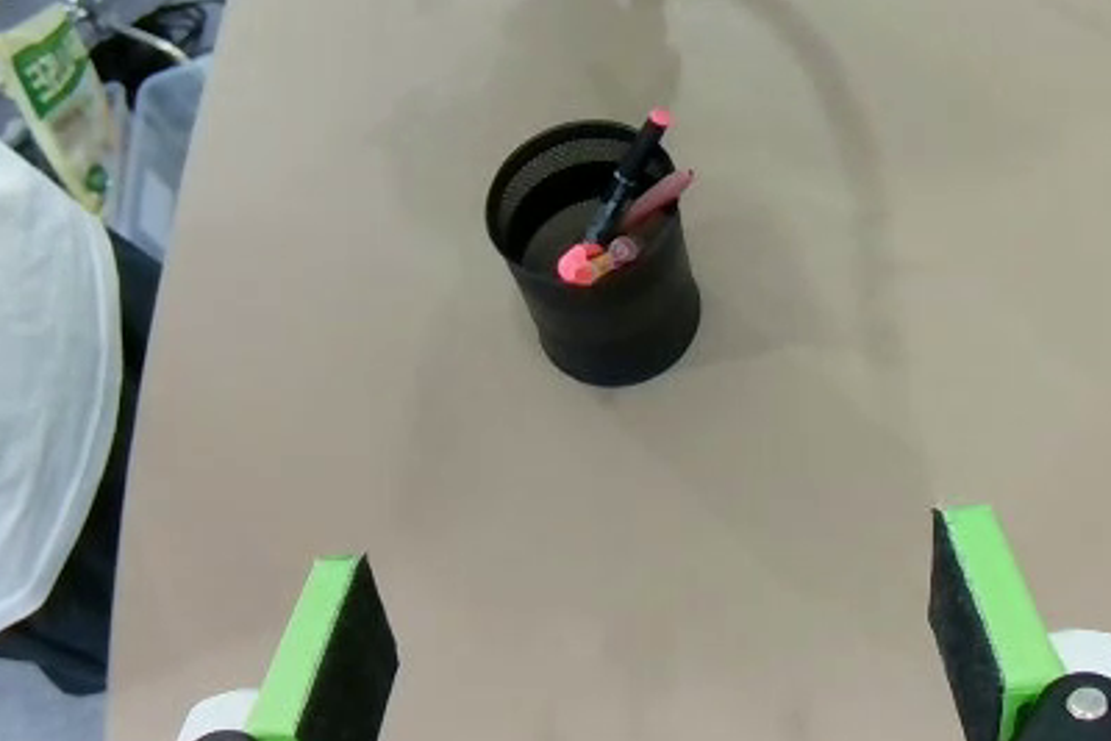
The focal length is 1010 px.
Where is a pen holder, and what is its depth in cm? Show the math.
Position in the image: (615, 331)
Edge pixels: (540, 134), (655, 374)
Span in pixels = sqrt((655 - 540)^2 + (374 - 134)^2) = 266 px
True span: about 12.5 cm
Depth = focal length * true span / span in pixels = 1010 * 12.5 / 266 = 47.5 cm
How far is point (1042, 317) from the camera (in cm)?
46.8
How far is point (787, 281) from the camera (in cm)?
49.8
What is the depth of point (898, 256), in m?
0.497
